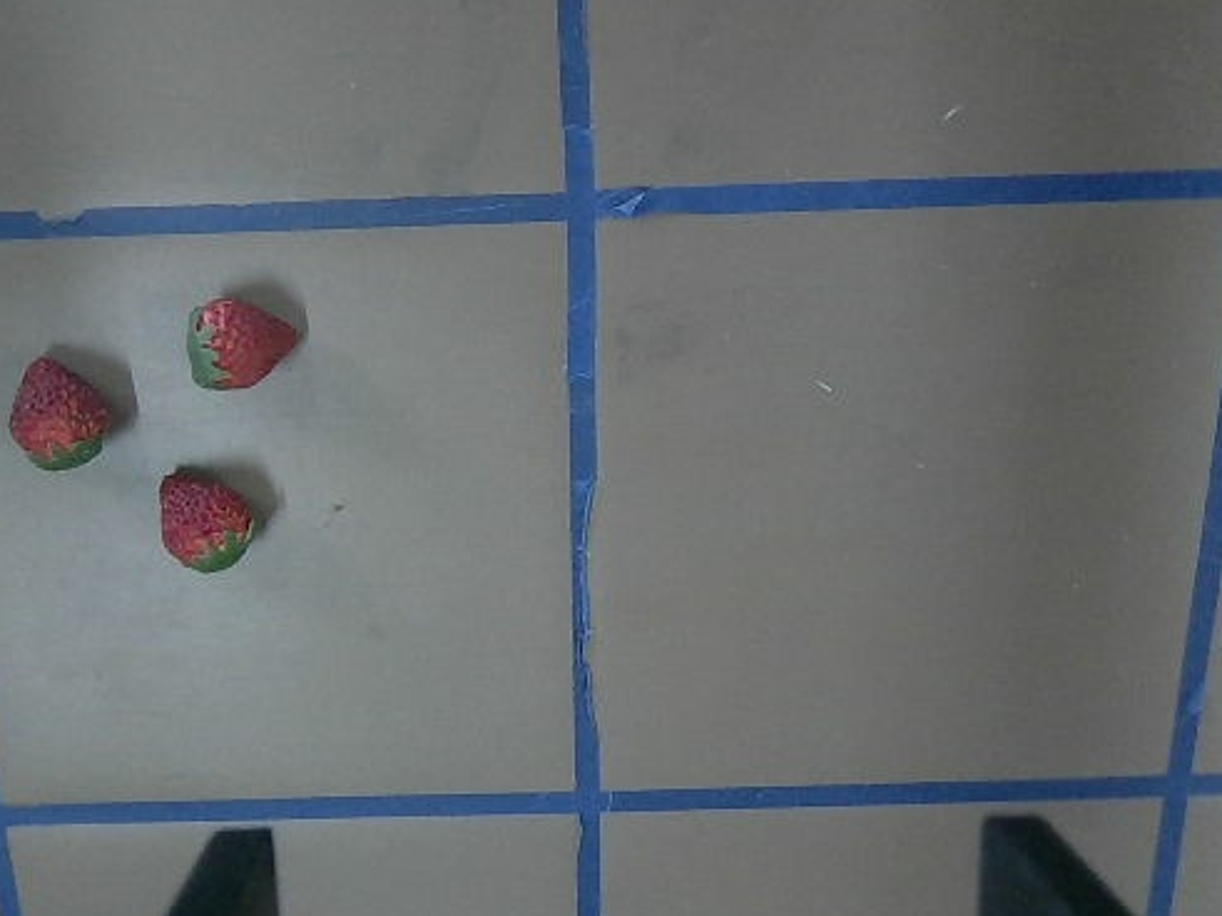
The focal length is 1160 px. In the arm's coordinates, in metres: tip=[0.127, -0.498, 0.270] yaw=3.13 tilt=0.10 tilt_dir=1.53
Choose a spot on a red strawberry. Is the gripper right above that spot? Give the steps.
Red strawberry: at (58, 414)
Where the gripper would land: (575, 439)
Gap right in the picture ≈ -0.177 m
Gap up in the picture ≈ 0.018 m
Picture right, in the arm's axes = (cos(yaw), sin(yaw)) = (cos(3.13), sin(3.13)) = (-1.000, 0.012)
Picture up, in the arm's axes = (-sin(yaw), cos(yaw)) = (-0.012, -1.000)
Move = gap right × picture right + gap up × picture up = -0.177 × (-1.000, 0.012) + 0.018 × (-0.012, -1.000) = (0.177, -0.020) m
Target = tip + move = (0.127, -0.498) + (0.177, -0.020) = (0.304, -0.518) m
Distance to move = √(0.177² + (-0.020)²) = 0.178 m
Lined up (within 0.02 m)? 0.178 ≥ 0.02, so no
